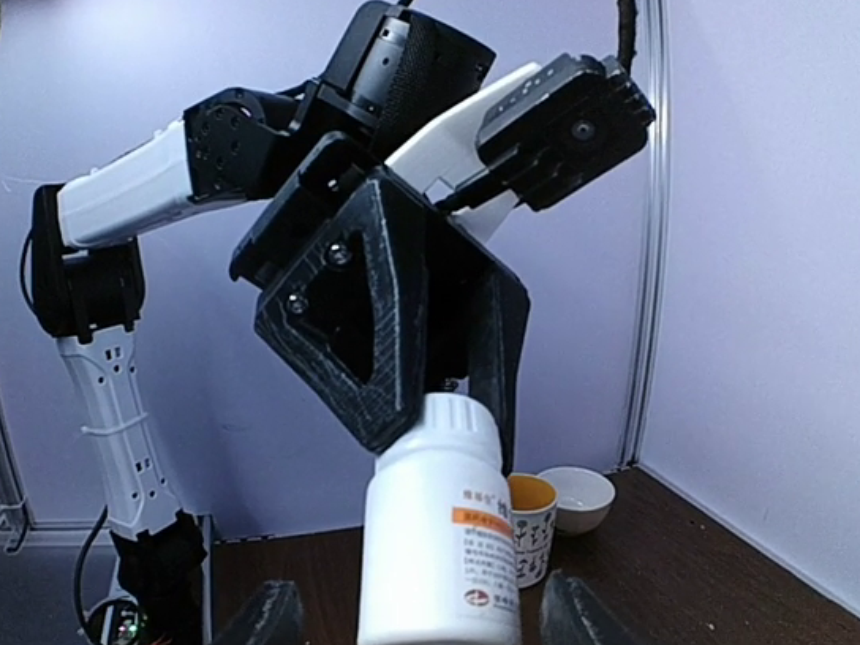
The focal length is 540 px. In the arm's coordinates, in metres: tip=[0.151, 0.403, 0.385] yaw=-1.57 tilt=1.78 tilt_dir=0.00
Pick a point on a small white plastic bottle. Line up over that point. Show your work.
Small white plastic bottle: at (440, 593)
Where the gripper would land: (423, 607)
Error right in the picture ≈ 0.003 m
Error up in the picture ≈ -0.004 m
Picture right, in the arm's axes = (cos(yaw), sin(yaw)) = (cos(-1.57), sin(-1.57)) = (0.001, -1.000)
Picture up, in the arm's axes = (-sin(yaw), cos(yaw)) = (1.000, 0.001)
Move = error right × picture right + error up × picture up = 0.003 × (0.001, -1.000) + (-0.004) × (1.000, 0.001) = (-0.004, -0.003) m
Target = tip + move = (0.151, 0.403) + (-0.004, -0.003) = (0.147, 0.400) m
Length of the move = √((-0.004)² + (-0.003)²) = 0.005 m
Lined up already (within 0.02 m)? 0.005 < 0.02, so yes
